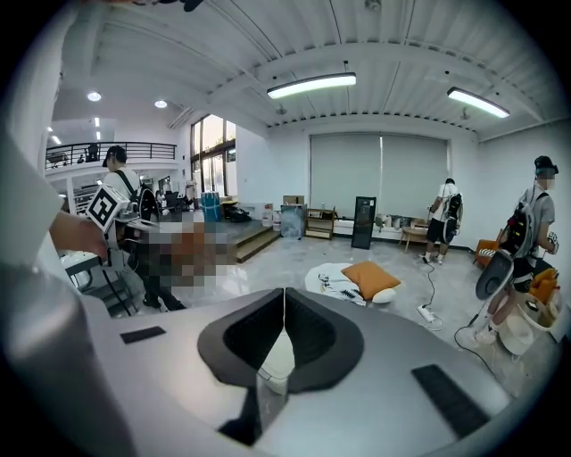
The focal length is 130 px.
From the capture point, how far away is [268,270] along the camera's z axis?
1926 millimetres

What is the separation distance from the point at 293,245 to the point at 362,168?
2.428 metres

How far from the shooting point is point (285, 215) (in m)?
3.125

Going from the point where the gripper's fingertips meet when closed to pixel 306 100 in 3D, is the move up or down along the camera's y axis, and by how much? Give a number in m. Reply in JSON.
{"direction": "up", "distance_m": 2.404}

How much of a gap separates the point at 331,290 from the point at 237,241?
6.377ft

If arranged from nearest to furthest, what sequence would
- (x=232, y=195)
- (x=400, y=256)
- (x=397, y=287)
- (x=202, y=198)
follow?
(x=397, y=287)
(x=400, y=256)
(x=202, y=198)
(x=232, y=195)

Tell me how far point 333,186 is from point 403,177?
1732mm

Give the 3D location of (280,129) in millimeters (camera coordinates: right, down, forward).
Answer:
(-212, -2524, 3219)

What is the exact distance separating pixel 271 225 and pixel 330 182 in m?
1.876

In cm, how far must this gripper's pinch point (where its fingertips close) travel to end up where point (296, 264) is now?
208.2

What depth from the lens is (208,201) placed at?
11.777 ft

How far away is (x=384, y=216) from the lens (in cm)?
280.8

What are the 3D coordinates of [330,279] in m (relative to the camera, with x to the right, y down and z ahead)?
(0.438, 0.588, 1.312)

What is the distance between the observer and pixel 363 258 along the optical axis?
2180 millimetres

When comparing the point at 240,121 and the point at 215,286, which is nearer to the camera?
the point at 215,286

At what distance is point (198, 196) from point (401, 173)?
750.2 centimetres

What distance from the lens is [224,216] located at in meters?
4.092

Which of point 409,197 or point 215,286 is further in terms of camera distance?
point 409,197

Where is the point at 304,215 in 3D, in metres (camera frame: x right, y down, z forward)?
(0.389, -0.189, 3.207)

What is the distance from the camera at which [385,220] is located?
2775 millimetres

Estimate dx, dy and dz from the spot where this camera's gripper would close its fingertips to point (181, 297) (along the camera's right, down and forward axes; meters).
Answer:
(-1.259, 0.828, 1.128)

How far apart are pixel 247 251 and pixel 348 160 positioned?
3.050 metres

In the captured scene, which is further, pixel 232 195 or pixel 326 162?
pixel 232 195

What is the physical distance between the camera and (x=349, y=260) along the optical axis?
2.166 meters

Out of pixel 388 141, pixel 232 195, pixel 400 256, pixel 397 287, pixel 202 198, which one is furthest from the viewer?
pixel 232 195

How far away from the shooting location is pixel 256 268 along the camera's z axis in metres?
1.981

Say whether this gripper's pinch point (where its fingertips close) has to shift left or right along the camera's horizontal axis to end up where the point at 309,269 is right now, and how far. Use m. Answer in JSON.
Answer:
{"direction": "right", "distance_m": 0.318}
